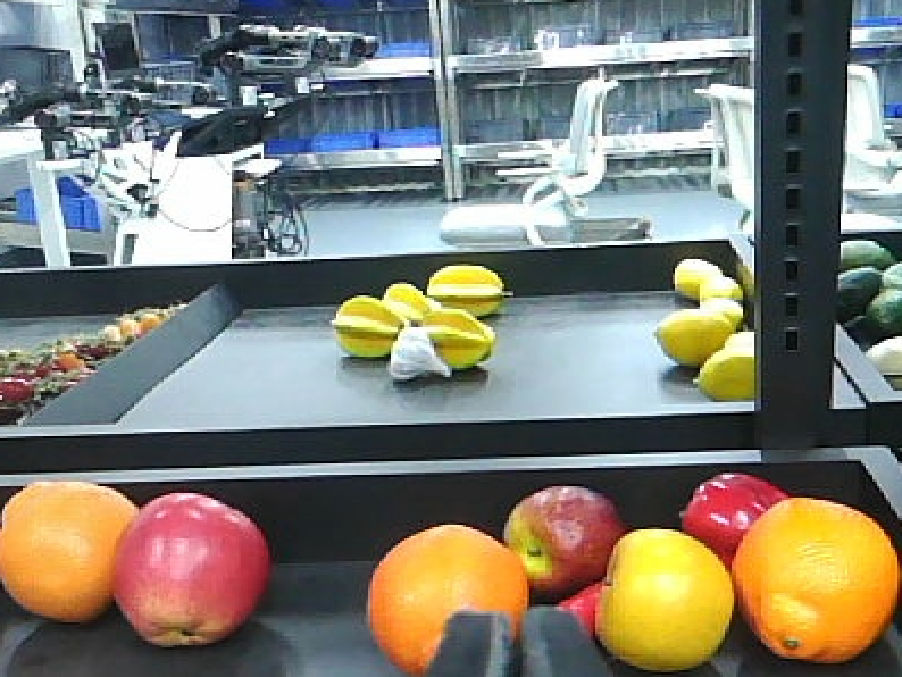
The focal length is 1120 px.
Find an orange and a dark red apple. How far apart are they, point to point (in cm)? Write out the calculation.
Orange: at (816, 566), depth ≈ 62.8 cm
Dark red apple: at (194, 562), depth ≈ 68.8 cm
Gap across the image ≈ 36.3 cm
Depth gap = 68.8 − 62.8 = 6.0 cm
Total distance = √(gap across the image² + depth gap²) = √(36.3² + 6.0²) = 36.8 cm
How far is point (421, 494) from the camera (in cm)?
80.5
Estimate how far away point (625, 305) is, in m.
1.500
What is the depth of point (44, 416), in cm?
105.9
